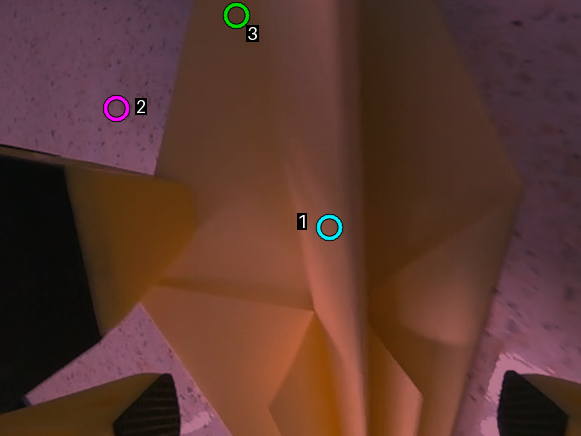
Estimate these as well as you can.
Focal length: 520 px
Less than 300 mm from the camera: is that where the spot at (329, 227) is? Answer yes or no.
Yes
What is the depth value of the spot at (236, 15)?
145 mm
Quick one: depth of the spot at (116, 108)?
251 mm
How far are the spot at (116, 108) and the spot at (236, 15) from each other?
126 mm
